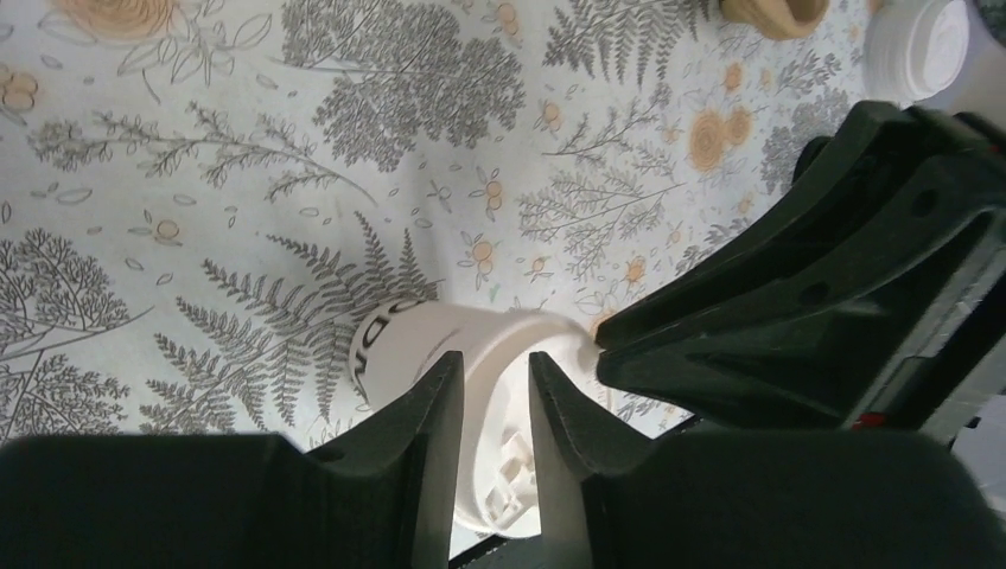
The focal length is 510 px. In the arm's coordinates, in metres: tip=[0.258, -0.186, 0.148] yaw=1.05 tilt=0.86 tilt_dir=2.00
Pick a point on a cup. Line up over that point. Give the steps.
Cup: pixel (409, 331)
Where the gripper would land: (350, 279)
Error right in the picture ~ 0.009 m
Error up in the picture ~ -0.016 m
Picture right, in the arm's axes = (cos(yaw), sin(yaw)) = (cos(1.05), sin(1.05)) = (0.498, 0.867)
Picture up, in the arm's axes = (-sin(yaw), cos(yaw)) = (-0.867, 0.498)
Move = error right * picture right + error up * picture up = 0.009 * (0.498, 0.867) + (-0.016) * (-0.867, 0.498) = (0.018, 0.000) m
Goal = tip + move = (0.258, -0.186) + (0.018, 0.000) = (0.276, -0.186) m
Length of the move = sqrt(0.018**2 + 0.000**2) = 0.018 m
Lined up before moving (within 0.02 m)? 0.018 < 0.02, so yes
